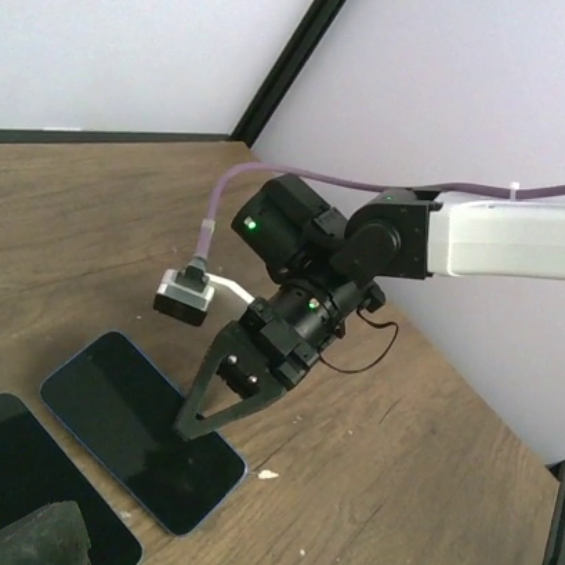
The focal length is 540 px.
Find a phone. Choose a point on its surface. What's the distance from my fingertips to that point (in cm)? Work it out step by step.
Where the fingertips would meet: at (339, 533), depth ≈ 9.5 cm
Phone: at (107, 394), depth ≈ 40.1 cm
Forward = object depth - fingertip depth = 40.1 - 9.5 = 30.6 cm
Right of the fingertips ≈ -17.0 cm
Down from the fingertips ≈ 0.8 cm
Total distance = sqrt(forward^2 + right^2 + down^2) = sqrt(30.6^2 + (-17.0)^2 + 0.8^2) = 35.0 cm
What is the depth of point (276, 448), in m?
0.49
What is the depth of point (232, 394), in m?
0.49
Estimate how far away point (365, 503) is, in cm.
51.3
